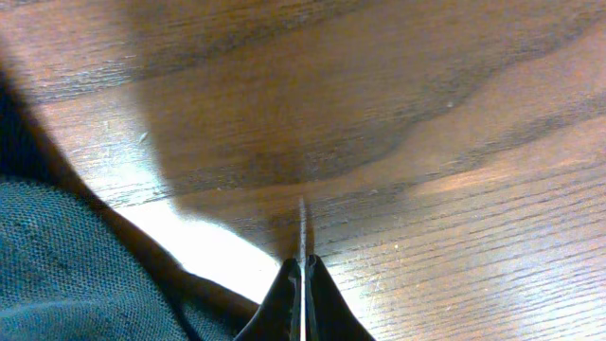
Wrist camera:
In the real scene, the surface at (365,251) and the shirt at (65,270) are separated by 87 mm, point to point.
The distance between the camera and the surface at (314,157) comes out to 82 mm.
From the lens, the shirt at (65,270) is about 83 mm away.
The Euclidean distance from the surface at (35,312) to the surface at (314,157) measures 95 mm.
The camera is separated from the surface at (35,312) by 91 mm.
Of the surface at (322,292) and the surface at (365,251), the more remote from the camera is the surface at (365,251).
